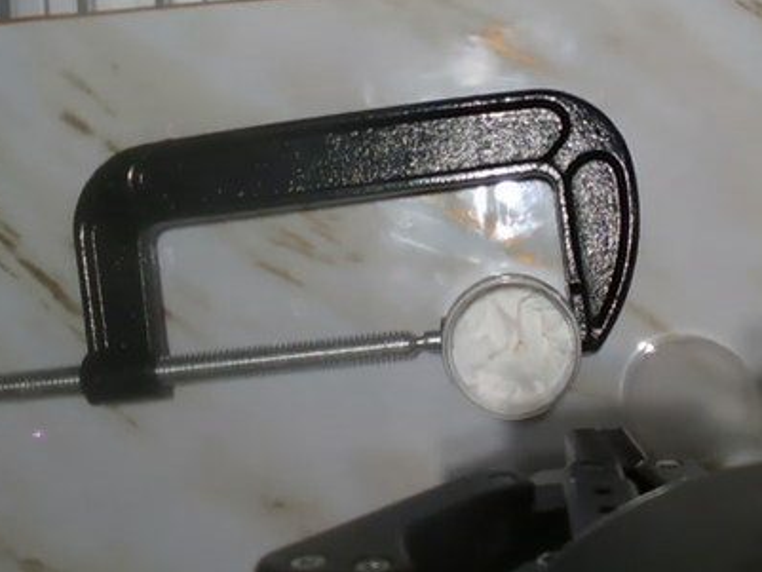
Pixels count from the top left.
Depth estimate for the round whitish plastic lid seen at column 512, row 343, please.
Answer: 40.6 cm
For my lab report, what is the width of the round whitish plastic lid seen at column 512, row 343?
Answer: 6.5 cm
